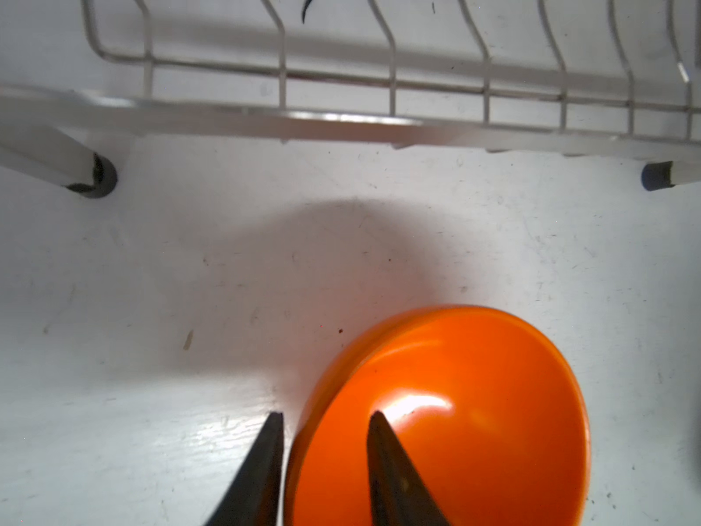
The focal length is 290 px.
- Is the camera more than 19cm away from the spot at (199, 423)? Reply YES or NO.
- NO.
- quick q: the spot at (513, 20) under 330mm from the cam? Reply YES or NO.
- YES.
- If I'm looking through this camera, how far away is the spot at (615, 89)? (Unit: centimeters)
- 18.8cm.
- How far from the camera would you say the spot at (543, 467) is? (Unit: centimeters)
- 11.7cm.
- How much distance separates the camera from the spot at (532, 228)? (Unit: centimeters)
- 17.6cm.
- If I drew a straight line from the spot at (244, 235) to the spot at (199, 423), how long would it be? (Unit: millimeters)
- 79mm.
